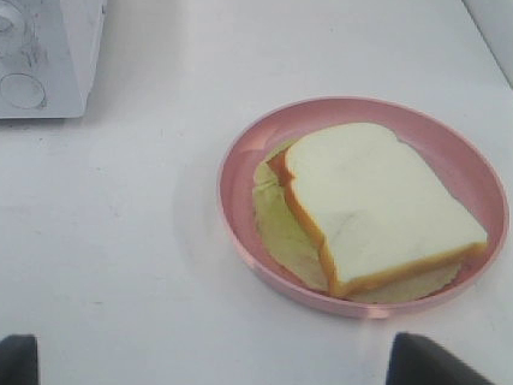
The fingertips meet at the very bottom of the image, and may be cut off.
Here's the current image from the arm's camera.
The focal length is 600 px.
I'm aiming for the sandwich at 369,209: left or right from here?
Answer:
right
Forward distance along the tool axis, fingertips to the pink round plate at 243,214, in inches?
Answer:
12.7
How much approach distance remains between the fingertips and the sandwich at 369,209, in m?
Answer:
0.275
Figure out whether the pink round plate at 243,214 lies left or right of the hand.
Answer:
right
